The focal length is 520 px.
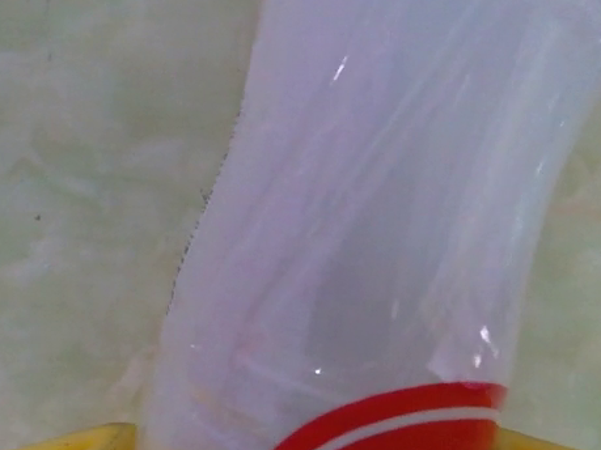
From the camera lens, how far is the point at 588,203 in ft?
0.377

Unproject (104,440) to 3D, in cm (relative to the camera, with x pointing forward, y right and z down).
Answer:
(7.4, -2.9, 3.2)

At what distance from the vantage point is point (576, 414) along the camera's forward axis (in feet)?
0.367

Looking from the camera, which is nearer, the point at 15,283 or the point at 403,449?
the point at 403,449

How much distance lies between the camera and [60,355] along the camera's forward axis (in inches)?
4.17

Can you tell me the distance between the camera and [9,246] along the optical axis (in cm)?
10.7

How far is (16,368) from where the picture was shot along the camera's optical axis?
0.105 meters

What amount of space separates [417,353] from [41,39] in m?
0.101

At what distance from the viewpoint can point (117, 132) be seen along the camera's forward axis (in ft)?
0.359

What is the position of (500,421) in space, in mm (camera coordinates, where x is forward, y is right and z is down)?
(110, 44, 43)

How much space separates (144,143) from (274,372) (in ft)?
0.222

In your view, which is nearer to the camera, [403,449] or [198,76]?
[403,449]

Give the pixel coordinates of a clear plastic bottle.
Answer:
[371, 206]

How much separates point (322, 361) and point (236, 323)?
0.47 inches

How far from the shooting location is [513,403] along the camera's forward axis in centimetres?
11.1

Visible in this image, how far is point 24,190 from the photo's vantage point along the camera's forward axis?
0.108 metres

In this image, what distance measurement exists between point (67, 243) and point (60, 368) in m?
0.026
